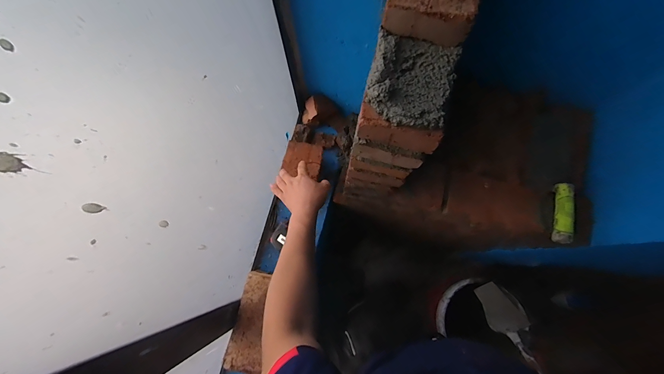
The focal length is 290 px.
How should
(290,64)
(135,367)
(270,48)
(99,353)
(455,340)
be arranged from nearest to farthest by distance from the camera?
1. (99,353)
2. (135,367)
3. (270,48)
4. (290,64)
5. (455,340)

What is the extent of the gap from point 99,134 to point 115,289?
6.47 inches

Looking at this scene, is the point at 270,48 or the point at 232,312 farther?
the point at 232,312

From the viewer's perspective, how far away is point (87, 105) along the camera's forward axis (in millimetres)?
220

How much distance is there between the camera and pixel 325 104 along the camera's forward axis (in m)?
0.855

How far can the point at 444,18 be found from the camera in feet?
1.086

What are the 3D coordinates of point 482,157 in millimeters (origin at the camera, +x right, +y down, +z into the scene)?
(352, -68, 679)

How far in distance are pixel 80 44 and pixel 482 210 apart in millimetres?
699

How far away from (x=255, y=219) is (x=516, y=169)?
0.625m

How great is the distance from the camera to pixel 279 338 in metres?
0.381

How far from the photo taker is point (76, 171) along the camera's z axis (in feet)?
0.740

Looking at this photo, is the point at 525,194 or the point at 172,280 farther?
the point at 525,194

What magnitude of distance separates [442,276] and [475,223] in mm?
802

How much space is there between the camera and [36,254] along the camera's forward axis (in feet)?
0.689

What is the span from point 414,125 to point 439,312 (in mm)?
971

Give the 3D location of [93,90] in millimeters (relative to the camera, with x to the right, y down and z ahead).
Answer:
(-183, -74, 222)

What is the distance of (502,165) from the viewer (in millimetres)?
680

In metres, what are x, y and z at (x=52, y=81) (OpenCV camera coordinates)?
(-0.186, -0.070, 0.193)

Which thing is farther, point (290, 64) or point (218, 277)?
point (290, 64)

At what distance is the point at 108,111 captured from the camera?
23.9 cm

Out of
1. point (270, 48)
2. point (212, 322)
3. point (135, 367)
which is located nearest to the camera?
point (135, 367)

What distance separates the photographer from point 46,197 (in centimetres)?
20.8

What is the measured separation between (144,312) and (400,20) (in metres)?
0.471
